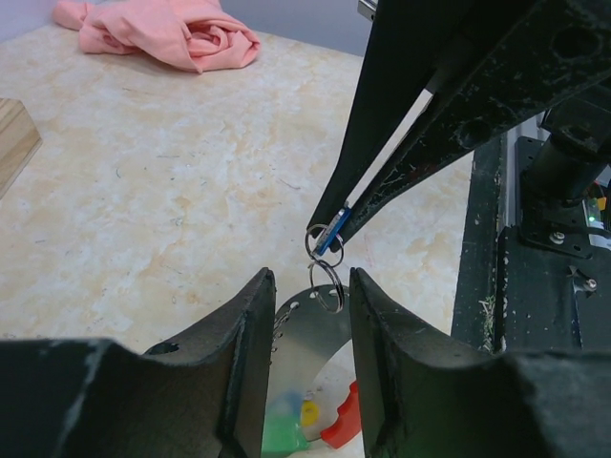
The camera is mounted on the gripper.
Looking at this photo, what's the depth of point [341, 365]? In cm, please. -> About 28.0 cm from the camera.
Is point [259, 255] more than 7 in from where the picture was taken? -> Yes
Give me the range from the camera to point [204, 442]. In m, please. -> Its depth is about 0.061 m.
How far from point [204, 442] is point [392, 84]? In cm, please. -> approx 9.5 cm
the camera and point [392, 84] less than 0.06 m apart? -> No
